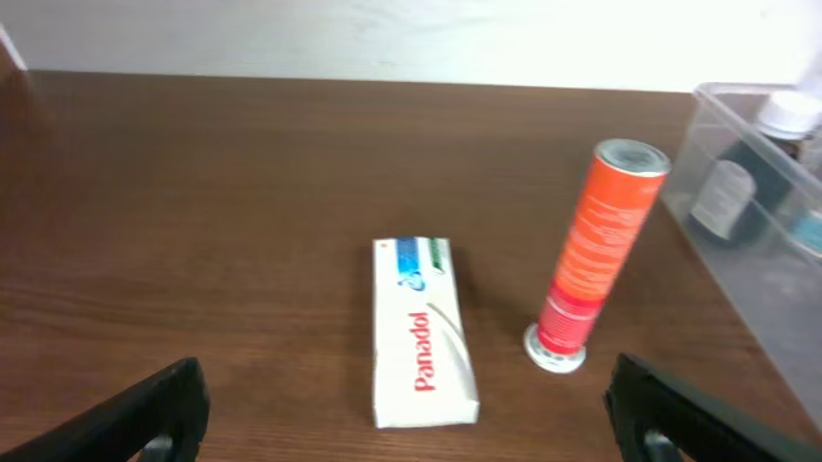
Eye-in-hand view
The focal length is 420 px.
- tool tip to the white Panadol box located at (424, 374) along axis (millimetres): 87
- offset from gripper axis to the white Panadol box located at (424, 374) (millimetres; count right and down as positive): (7, 85)
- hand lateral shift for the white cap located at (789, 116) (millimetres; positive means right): 238
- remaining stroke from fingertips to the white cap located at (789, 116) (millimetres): 196
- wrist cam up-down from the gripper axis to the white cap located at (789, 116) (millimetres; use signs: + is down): -23
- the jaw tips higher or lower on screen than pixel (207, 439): higher
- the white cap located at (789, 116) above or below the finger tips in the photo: above
